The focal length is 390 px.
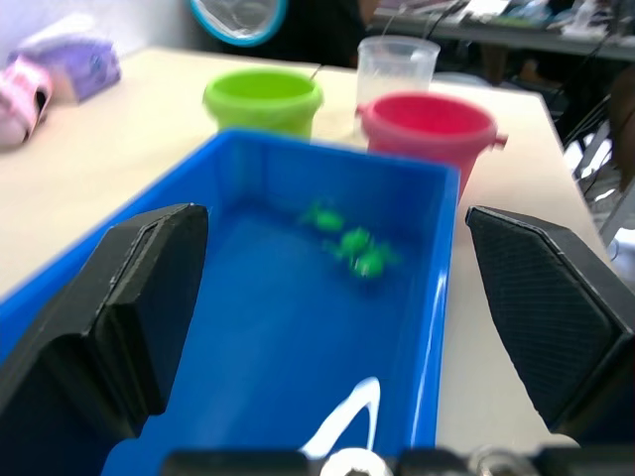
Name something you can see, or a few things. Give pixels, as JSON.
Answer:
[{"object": "cup", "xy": [396, 70]}]

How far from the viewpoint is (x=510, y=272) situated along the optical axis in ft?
0.263

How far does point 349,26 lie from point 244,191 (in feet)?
2.238

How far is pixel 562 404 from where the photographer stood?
66mm

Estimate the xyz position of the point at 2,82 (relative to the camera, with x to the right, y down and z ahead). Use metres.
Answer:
(-0.356, -0.174, 0.434)

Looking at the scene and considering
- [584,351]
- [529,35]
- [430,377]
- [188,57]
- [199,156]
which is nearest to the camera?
[584,351]

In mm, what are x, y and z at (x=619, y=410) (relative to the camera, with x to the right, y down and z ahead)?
(45, 26, 58)

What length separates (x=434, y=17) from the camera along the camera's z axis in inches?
44.76

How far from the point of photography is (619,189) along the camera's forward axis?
1.268m

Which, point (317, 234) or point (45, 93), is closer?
point (317, 234)

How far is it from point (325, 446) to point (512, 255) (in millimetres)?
145

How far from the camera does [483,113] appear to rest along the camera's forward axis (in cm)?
34.0

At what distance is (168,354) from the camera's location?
0.070 metres

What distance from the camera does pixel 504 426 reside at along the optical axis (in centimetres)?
19.3

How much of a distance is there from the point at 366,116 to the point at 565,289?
28.7 centimetres

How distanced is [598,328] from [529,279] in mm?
17

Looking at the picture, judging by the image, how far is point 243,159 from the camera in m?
0.322

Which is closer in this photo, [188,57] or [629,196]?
[188,57]
